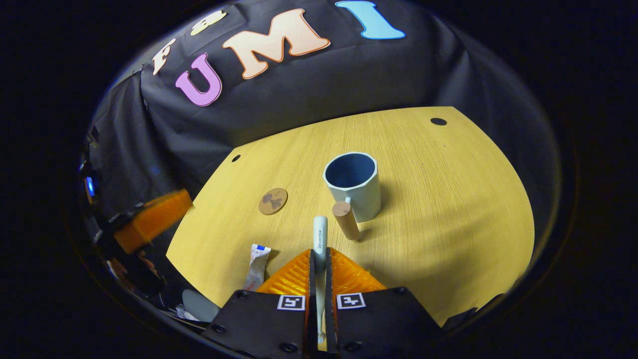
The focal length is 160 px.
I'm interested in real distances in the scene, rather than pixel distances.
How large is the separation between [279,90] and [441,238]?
28.30 inches

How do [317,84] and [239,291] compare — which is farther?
[317,84]

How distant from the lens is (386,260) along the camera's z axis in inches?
7.81

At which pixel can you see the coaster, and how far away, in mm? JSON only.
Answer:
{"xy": [272, 201], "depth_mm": 382}

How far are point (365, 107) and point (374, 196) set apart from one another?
0.504 m

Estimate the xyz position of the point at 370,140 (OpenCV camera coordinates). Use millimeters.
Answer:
(145, -141, 425)

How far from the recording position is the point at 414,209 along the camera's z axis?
237 millimetres

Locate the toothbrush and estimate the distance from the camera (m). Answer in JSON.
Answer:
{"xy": [320, 239], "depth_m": 0.142}

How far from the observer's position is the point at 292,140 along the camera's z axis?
0.597 m

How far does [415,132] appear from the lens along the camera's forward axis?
0.381 meters

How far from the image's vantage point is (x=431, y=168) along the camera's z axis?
0.913 ft

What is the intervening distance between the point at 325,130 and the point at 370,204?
42.2 cm

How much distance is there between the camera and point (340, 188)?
204 mm

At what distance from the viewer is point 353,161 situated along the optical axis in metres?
0.249

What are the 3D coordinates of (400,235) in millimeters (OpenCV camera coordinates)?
(129, 92, 218)

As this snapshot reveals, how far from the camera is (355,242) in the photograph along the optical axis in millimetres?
240

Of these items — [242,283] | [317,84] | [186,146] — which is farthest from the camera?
[186,146]

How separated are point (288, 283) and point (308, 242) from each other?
0.192 m

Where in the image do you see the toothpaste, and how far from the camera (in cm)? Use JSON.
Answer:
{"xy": [256, 267], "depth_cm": 23.5}

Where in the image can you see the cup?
[354,184]

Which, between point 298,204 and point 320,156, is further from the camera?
point 320,156
